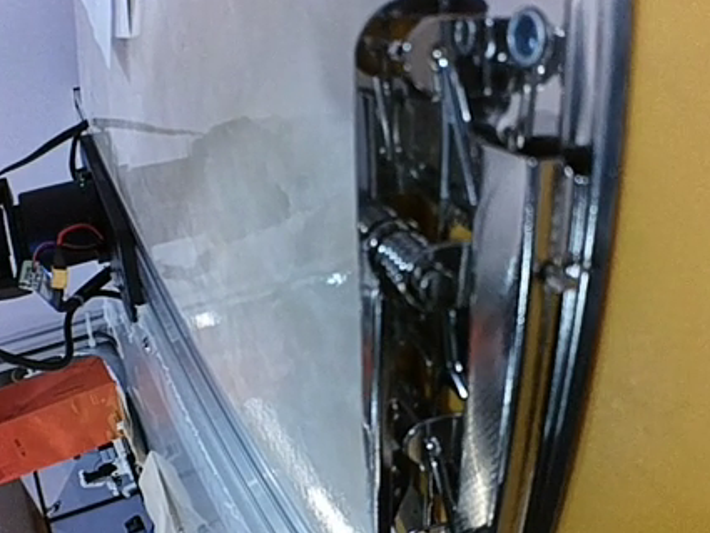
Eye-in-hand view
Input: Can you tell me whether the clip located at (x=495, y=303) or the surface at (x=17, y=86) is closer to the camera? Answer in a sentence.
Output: Between the clip located at (x=495, y=303) and the surface at (x=17, y=86), the one closer to the camera is the clip located at (x=495, y=303).
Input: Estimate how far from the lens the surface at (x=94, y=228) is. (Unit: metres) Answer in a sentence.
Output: From the viewpoint of this photo, the surface at (x=94, y=228) is 0.367 m away.
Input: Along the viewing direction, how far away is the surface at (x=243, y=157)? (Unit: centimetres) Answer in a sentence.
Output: From the lens, the surface at (x=243, y=157) is about 12.9 cm away.
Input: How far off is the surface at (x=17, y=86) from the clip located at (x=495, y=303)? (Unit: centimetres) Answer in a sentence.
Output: As the crow flies, the clip located at (x=495, y=303) to the surface at (x=17, y=86) is 60.4 cm.
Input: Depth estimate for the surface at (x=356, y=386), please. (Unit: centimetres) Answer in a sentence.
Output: In this image, the depth of the surface at (x=356, y=386) is roughly 10.4 cm.
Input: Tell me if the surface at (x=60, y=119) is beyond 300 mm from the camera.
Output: Yes.
